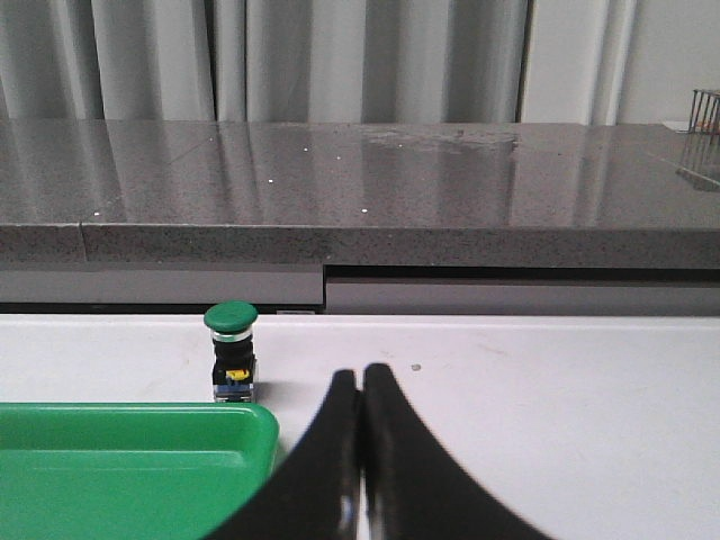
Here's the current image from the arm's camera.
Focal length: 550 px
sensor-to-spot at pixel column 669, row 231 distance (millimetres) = 518
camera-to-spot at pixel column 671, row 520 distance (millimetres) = 335
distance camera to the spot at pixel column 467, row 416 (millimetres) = 421
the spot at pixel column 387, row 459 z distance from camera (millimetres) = 79
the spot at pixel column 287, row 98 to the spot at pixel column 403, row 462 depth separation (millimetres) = 1038
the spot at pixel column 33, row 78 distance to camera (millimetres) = 1093
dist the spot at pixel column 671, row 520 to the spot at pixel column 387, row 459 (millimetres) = 341
